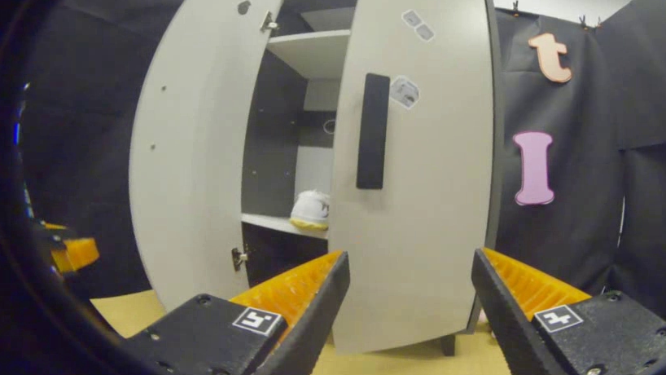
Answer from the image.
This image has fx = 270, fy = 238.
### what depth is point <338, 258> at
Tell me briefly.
15.1 cm or so.

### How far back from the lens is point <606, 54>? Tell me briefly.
Approximately 48.8 cm.

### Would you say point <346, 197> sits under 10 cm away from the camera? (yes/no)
no

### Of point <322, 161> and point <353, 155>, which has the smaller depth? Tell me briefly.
Point <353, 155> is nearer.

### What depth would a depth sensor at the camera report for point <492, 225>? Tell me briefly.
36.3 cm from the camera.

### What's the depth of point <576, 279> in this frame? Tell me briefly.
Close to 64.9 cm.

